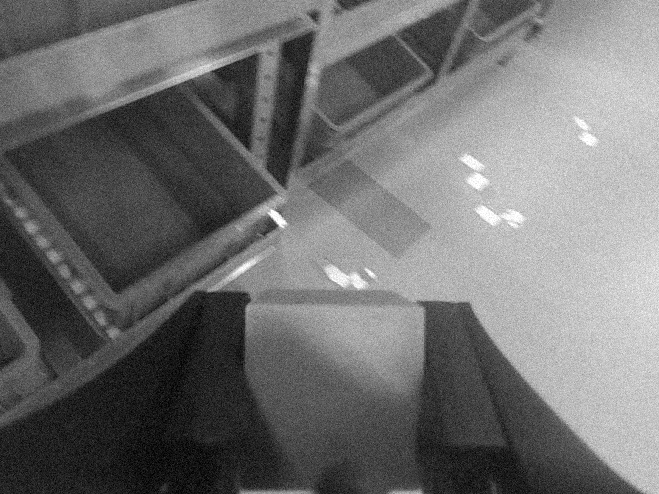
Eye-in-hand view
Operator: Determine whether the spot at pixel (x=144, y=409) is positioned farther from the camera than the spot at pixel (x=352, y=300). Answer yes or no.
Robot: no
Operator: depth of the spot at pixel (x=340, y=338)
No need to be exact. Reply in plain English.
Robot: The depth of the spot at pixel (x=340, y=338) is 10 centimeters.
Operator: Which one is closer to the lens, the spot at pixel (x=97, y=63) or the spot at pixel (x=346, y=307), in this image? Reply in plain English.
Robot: Out of the spot at pixel (x=97, y=63) and the spot at pixel (x=346, y=307), closest to the camera is the spot at pixel (x=346, y=307).
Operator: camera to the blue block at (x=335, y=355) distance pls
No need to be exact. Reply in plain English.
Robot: The distance between the lens and the blue block at (x=335, y=355) is 10 centimeters.
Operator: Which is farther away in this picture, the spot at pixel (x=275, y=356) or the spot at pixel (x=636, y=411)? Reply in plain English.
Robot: In terms of distance to the camera, between the spot at pixel (x=275, y=356) and the spot at pixel (x=636, y=411) the larger belongs to the spot at pixel (x=636, y=411).
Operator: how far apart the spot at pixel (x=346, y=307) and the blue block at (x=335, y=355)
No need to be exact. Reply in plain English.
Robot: The distance of the spot at pixel (x=346, y=307) from the blue block at (x=335, y=355) is about 1 centimeter.
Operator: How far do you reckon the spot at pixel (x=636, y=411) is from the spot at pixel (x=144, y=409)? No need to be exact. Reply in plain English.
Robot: Between the spot at pixel (x=636, y=411) and the spot at pixel (x=144, y=409), the distance is 148 centimeters.
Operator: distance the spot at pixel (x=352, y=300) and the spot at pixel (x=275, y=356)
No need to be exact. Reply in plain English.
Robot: Taking depth into account, the spot at pixel (x=352, y=300) and the spot at pixel (x=275, y=356) are 2 centimeters apart.
